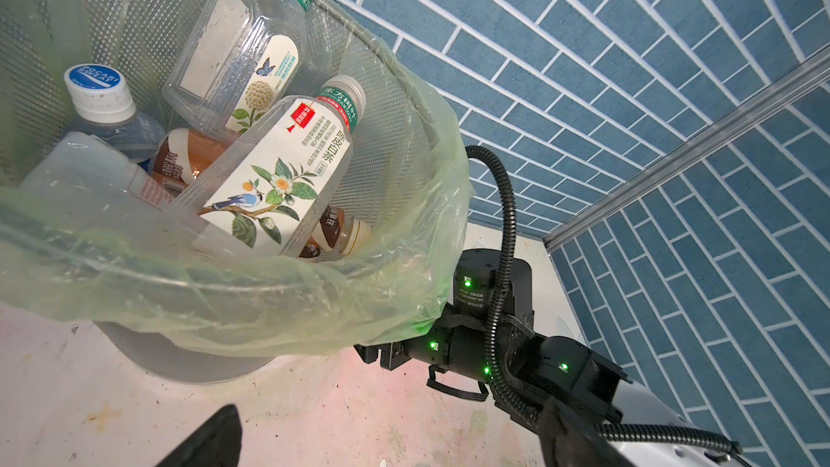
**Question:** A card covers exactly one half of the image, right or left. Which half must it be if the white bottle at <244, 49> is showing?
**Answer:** Right

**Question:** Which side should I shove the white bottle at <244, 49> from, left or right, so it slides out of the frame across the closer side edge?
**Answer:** Right

